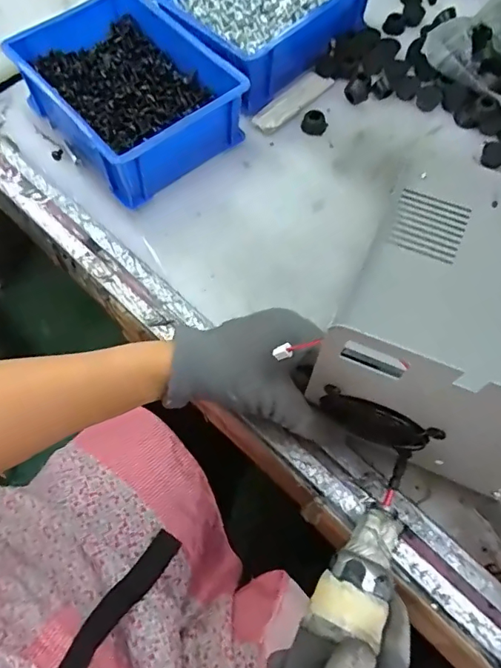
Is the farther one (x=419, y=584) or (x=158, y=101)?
(x=158, y=101)

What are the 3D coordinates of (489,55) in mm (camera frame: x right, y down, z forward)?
(227, -265, 500)

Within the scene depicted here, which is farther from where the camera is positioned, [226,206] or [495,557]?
[226,206]

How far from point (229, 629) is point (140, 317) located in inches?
10.87

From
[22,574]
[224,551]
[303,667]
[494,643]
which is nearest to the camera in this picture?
[303,667]

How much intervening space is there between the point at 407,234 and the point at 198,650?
15.69 inches

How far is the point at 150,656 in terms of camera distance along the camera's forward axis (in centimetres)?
36.9

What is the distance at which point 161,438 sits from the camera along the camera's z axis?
50.7 centimetres

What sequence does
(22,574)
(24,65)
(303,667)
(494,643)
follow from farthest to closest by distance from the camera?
(24,65)
(22,574)
(494,643)
(303,667)

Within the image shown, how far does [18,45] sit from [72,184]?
0.140 m

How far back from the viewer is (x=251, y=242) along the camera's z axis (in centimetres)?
45.5

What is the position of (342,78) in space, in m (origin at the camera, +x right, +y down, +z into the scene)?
(0.093, -0.263, 0.533)

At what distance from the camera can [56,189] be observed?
0.468 meters

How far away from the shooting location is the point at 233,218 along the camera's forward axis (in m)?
0.466

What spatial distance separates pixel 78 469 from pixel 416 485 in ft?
1.056

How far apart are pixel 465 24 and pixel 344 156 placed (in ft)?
0.551

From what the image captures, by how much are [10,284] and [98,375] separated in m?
1.113

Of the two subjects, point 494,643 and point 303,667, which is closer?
point 303,667

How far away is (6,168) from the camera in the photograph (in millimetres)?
479

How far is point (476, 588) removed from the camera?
12.94 inches

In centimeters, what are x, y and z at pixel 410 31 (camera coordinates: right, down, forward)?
(17.3, -33.0, 57.0)

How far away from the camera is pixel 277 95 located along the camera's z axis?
0.523 m

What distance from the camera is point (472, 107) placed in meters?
0.497
